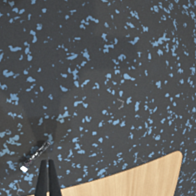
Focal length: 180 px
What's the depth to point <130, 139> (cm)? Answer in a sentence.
From the lens, point <130, 139> is about 12.9 cm away.
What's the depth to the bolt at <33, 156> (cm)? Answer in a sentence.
From the lens, the bolt at <33, 156> is about 10.0 cm away.
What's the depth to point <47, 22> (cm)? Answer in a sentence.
From the lens, point <47, 22> is about 9.3 cm away.
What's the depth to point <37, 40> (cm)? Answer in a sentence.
From the lens, point <37, 40> is about 9.3 cm away.
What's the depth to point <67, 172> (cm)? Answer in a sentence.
From the lens, point <67, 172> is about 11.6 cm away.
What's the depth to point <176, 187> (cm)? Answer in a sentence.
From the lens, point <176, 187> is about 16.8 cm away.
